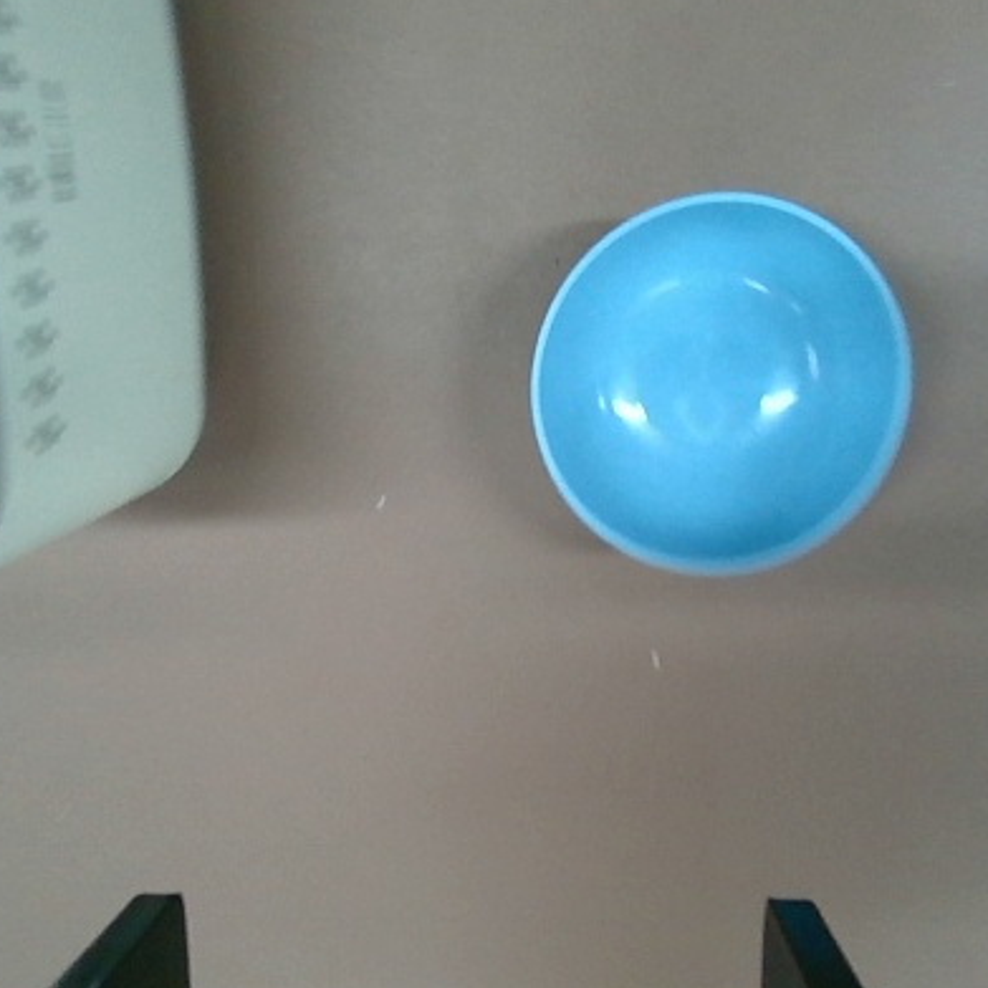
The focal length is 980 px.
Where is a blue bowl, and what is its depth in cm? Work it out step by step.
Pixel: (721, 360)
Endpoints: (721, 193), (721, 572)
Span in the image = 572 - 193 = 379 px
Physical span ≈ 13.6 cm
Distance from the camera = focal length × physical span / span in the image = 980 × 13.6 / 379 = 35.2 cm
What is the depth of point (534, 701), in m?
0.450
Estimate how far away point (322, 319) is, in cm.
40.4
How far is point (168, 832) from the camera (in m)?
0.477
